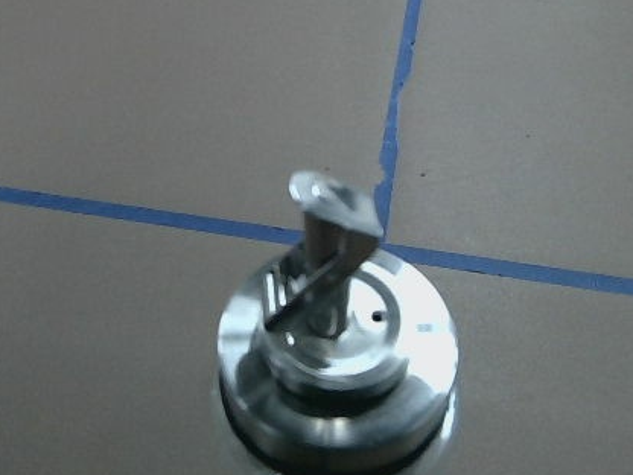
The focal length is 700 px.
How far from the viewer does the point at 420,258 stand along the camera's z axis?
36.6 centimetres

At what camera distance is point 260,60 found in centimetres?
46.1

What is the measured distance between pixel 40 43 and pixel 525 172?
325mm

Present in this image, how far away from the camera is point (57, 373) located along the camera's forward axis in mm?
322

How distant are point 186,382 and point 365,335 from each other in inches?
7.79

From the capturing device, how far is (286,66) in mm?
457

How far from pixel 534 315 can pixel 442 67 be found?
189mm

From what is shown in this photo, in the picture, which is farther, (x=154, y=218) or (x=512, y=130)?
(x=512, y=130)

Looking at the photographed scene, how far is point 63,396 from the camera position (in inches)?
12.42

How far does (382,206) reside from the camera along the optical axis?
15.23 inches

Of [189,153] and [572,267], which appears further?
[189,153]

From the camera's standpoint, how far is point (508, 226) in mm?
381

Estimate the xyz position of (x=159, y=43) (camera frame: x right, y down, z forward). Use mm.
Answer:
(-106, -130, 469)

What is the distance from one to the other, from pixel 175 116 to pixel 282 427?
31.8 cm

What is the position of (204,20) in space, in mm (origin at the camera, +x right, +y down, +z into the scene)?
(-78, -151, 485)

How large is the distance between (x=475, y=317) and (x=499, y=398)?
0.04 metres

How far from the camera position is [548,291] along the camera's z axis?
35.6cm

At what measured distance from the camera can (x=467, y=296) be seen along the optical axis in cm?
35.3

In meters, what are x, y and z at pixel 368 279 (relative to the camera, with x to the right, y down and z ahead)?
(0.011, 0.009, 0.150)

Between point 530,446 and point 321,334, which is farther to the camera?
point 530,446

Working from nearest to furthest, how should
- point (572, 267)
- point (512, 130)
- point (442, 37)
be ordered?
1. point (572, 267)
2. point (512, 130)
3. point (442, 37)

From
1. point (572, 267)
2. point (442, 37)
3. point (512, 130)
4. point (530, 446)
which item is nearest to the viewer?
point (530, 446)

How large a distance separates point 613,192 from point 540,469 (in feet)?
0.57
